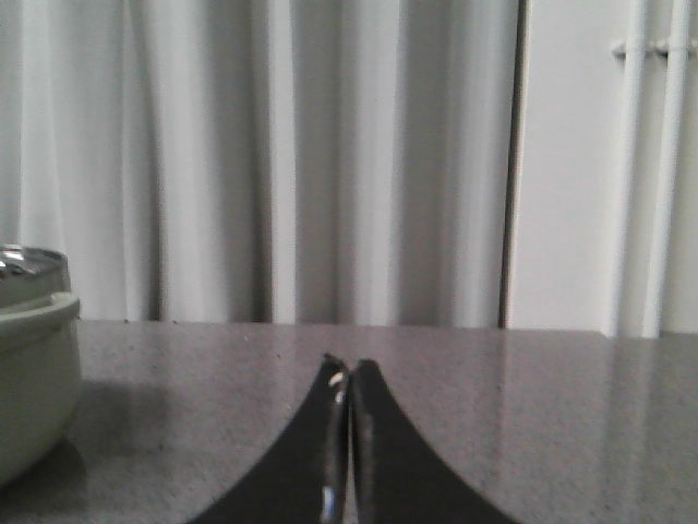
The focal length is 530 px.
estimated depth of the spot at 512,103: 68.9 centimeters
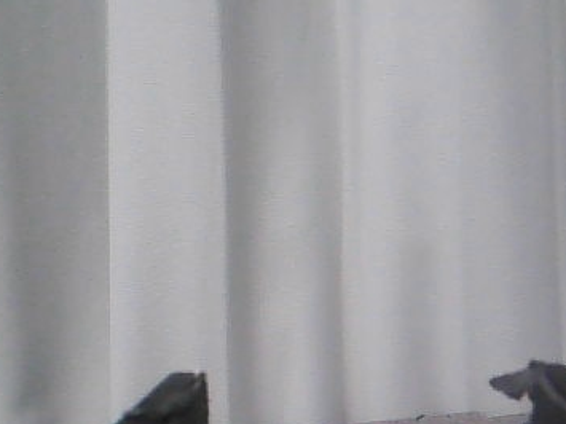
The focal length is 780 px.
estimated depth of the spot at 503,107: 58.8 centimeters
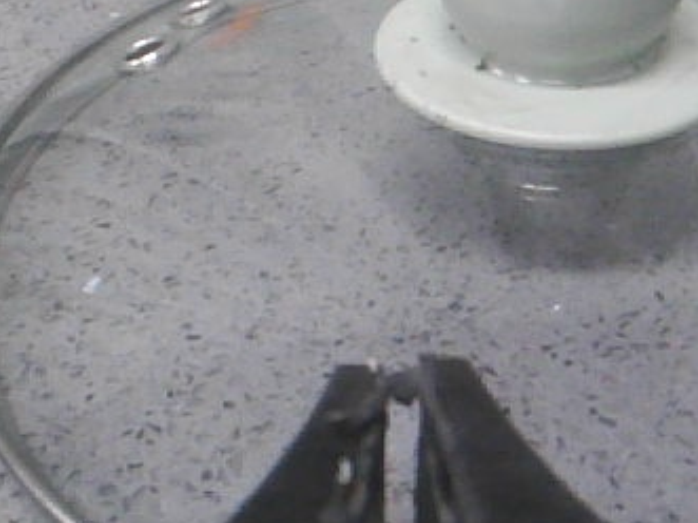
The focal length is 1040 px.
estimated depth of the spot at 492,448: 9.1 centimeters
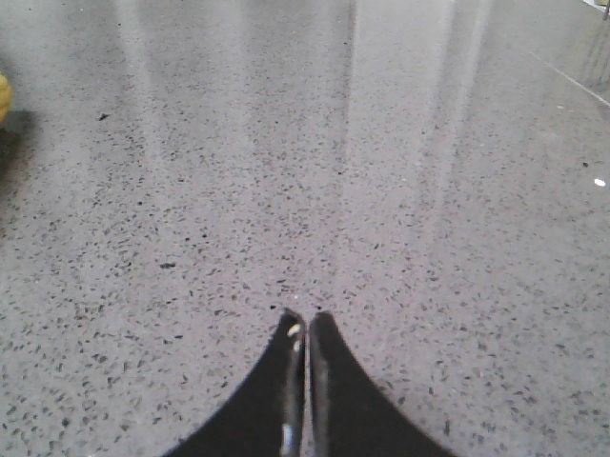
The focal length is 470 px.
estimated depth of the spot at 332,159: 27.0 centimeters
